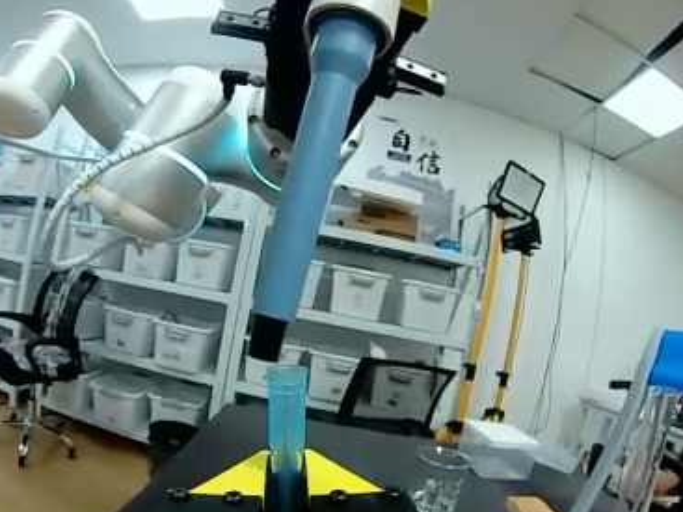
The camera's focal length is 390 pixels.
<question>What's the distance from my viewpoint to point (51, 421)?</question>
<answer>1.68 m</answer>
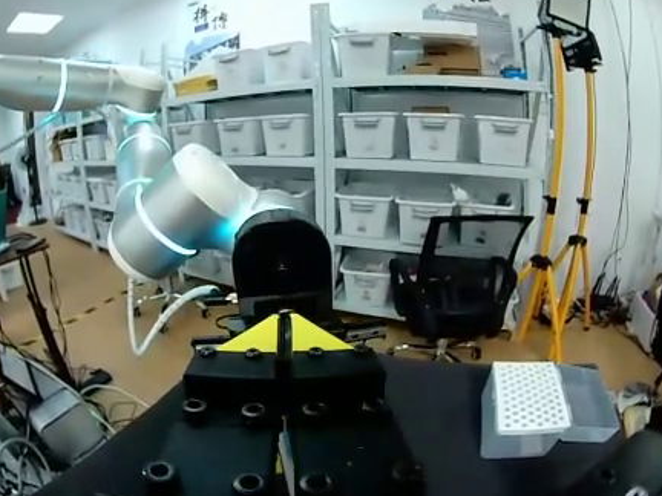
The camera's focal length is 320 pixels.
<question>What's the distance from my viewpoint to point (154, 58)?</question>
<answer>1.86 m</answer>
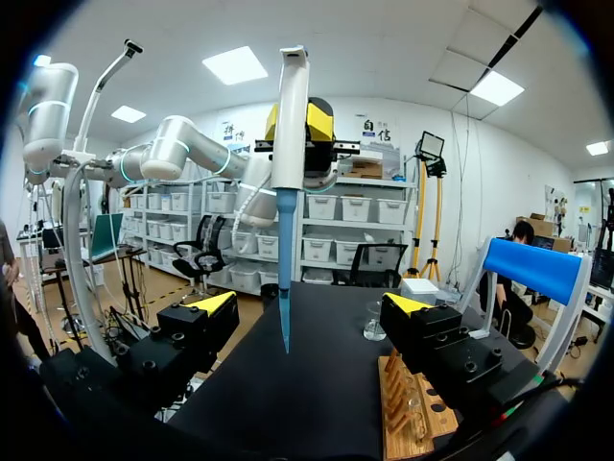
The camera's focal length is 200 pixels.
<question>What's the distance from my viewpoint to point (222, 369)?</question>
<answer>0.28 m</answer>
